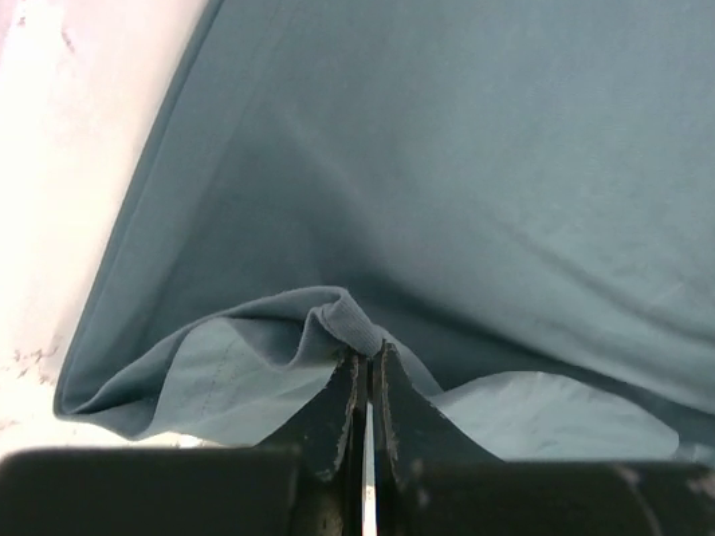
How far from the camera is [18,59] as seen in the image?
176mm

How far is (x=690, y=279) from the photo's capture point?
1.154 feet

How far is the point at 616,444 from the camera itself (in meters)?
0.378

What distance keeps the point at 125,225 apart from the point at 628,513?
212 mm

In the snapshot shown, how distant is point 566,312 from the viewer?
32.2 cm

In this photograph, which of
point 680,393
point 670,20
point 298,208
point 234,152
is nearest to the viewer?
point 234,152

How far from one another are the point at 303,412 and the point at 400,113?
16.8cm

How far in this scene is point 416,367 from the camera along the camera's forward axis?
0.936ft

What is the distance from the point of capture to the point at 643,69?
26.6cm

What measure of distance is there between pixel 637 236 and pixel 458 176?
14.2 centimetres

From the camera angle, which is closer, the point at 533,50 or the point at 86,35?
the point at 86,35

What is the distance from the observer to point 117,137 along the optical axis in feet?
0.641

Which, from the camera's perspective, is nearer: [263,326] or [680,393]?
[263,326]

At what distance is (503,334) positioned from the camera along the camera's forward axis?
30.7 centimetres

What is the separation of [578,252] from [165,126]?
0.759 ft

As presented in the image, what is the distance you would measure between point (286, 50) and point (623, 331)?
0.283 metres

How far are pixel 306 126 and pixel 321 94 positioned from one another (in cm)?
1.4

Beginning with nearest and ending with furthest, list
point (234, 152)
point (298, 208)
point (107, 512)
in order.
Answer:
point (107, 512), point (234, 152), point (298, 208)

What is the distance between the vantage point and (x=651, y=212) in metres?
0.313

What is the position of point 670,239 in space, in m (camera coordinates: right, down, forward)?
(0.200, -0.019, 0.328)

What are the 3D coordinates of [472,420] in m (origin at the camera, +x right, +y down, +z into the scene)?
(0.071, 0.094, 0.318)

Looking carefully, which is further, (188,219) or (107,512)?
(188,219)

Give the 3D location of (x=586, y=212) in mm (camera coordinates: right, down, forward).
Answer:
(131, -32, 295)
